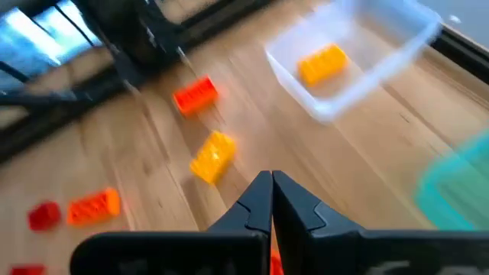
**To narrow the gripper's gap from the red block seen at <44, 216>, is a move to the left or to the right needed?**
left

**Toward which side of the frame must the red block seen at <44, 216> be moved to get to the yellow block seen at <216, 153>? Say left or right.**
right

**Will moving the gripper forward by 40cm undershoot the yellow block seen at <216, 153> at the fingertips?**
no

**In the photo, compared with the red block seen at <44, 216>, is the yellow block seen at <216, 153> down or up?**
up

